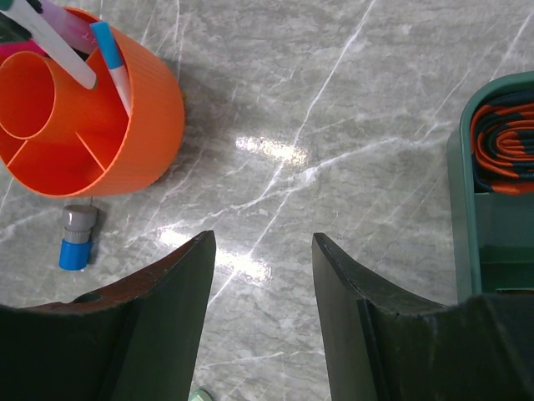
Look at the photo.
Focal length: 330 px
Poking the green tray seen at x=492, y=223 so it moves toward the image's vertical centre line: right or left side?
Right.

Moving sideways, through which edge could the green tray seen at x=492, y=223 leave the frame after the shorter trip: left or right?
Right.

